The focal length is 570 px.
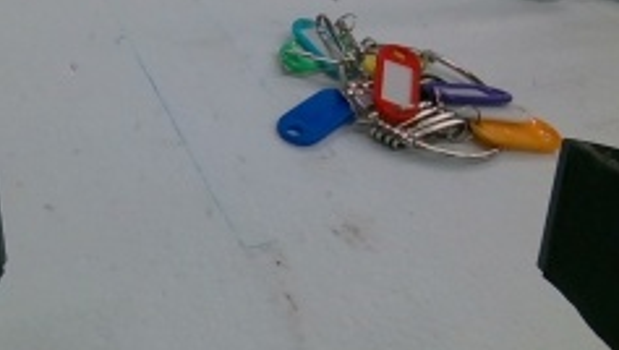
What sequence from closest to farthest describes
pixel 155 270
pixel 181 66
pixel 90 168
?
1. pixel 155 270
2. pixel 90 168
3. pixel 181 66

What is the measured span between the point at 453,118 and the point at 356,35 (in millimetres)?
93

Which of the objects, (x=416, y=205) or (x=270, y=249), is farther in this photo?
(x=416, y=205)

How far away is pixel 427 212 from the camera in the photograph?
9.58 inches

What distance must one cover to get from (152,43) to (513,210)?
0.189 metres

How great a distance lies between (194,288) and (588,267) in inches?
5.04

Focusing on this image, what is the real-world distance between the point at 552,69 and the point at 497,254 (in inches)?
6.58

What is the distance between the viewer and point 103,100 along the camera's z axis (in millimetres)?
246

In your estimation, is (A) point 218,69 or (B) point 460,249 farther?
(A) point 218,69

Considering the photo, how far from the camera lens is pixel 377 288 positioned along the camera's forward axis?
210mm

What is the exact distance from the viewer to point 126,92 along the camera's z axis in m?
0.254

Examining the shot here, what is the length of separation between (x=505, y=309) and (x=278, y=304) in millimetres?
82

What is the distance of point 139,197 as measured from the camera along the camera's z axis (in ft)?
0.697

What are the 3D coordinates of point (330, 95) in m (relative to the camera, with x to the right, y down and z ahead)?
(0.009, -0.039, 0.277)

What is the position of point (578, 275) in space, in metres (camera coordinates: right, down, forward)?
(0.040, 0.015, 0.096)

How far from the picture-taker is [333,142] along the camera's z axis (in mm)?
261

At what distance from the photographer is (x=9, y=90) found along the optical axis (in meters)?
0.238

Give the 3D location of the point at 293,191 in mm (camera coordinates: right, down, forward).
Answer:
(-7, 7, 233)

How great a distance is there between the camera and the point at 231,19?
12.64 inches

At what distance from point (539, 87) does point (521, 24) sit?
77 millimetres

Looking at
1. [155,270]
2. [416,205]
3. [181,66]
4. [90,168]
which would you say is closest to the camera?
[155,270]

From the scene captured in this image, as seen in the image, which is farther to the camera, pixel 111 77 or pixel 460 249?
pixel 111 77

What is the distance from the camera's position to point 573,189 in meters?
0.096
